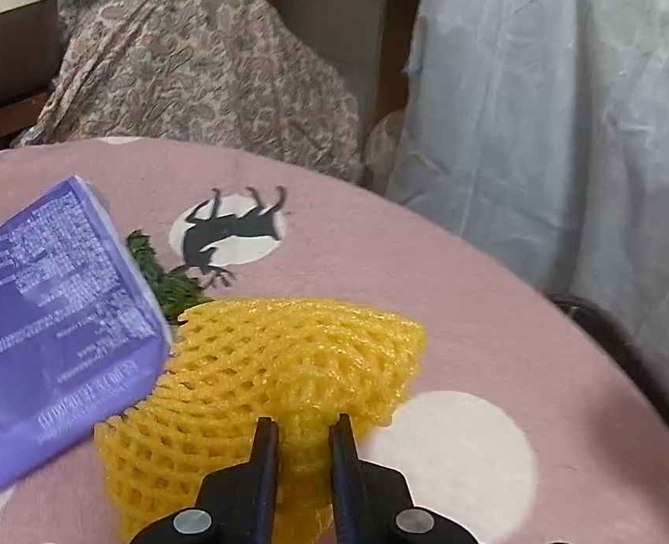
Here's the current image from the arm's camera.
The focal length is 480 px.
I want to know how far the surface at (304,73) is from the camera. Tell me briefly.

79.0 cm or so.

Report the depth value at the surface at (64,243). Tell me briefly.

That's 17.3 cm.

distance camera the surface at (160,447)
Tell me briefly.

Roughly 11.1 cm from the viewpoint.

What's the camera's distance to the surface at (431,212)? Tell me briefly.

66.7 cm.

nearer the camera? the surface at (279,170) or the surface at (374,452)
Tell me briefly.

The surface at (374,452) is in front.

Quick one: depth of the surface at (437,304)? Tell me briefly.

That's 24.2 cm.

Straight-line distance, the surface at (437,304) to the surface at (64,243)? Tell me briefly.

17.8 cm

